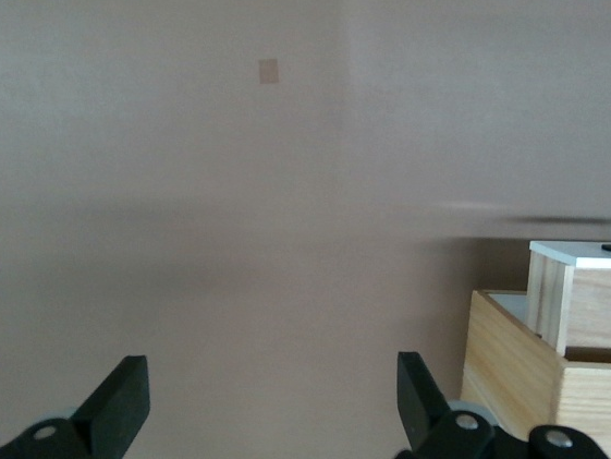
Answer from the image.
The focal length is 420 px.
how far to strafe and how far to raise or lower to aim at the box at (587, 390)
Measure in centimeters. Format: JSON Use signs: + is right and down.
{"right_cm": 26.3, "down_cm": 12.3}

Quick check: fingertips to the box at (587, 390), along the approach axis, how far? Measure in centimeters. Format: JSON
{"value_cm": 19.7}

